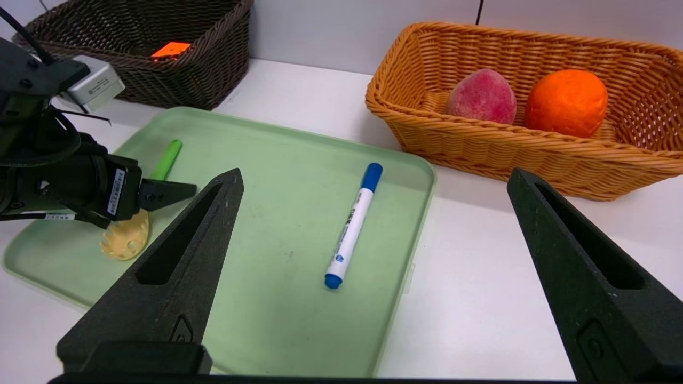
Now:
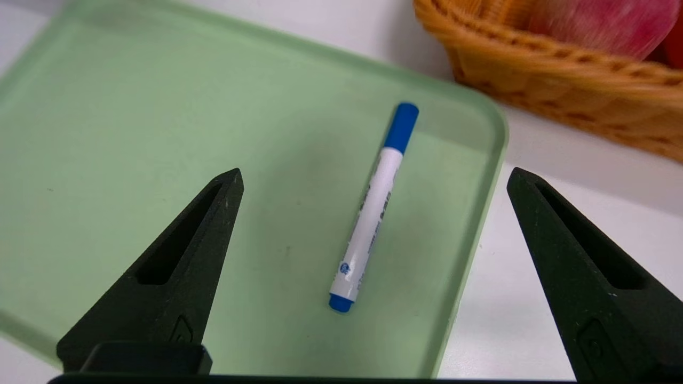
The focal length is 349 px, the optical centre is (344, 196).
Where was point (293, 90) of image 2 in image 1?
[297, 160]
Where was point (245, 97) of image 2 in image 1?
[265, 165]
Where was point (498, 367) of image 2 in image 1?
[441, 322]
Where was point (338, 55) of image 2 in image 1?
[327, 139]
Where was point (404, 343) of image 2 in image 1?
[373, 308]
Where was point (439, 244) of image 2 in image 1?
[396, 246]
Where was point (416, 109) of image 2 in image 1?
[380, 166]
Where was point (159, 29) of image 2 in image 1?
[211, 129]
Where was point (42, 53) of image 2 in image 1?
[134, 145]
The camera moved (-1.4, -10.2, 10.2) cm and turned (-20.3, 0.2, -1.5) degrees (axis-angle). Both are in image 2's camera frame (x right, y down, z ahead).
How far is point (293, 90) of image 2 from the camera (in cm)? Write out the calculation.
Same point in image 1: (297, 160)
Lens distortion: small
Corrected for the turn = (297, 160) rotated by (20.3, -0.2, 1.5) degrees = (293, 23)
Disparity in y = 23 − 90 = -67 px
Pixels from centre = 23 − 196 = -173 px
Depth = (focal length × move down − pixels from centre × move ahead) ÷ disparity = (349 × (-10.2) − (-173) × 10.2) ÷ (-67) = (-3559.8 − (-1764.6)) ÷ (-67) = -1795.2 ÷ (-67) = 26.8 cm
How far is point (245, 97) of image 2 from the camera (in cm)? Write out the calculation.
Same point in image 1: (265, 165)
Lens distortion: small
Corrected for the turn = (265, 165) rotated by (20.3, -0.2, 1.5) degrees = (258, 28)
Disparity in y = 28 − 97 = -69 px
Pixels from centre = 28 − 196 = -168 px
Depth = (focal length × move down − pixels from centre × move ahead) ÷ disparity = (349 × (-10.2) − (-168) × 10.2) ÷ (-69) = (-3559.8 − (-1713.6)) ÷ (-69) = -1846.2 ÷ (-69) = 26.8 cm
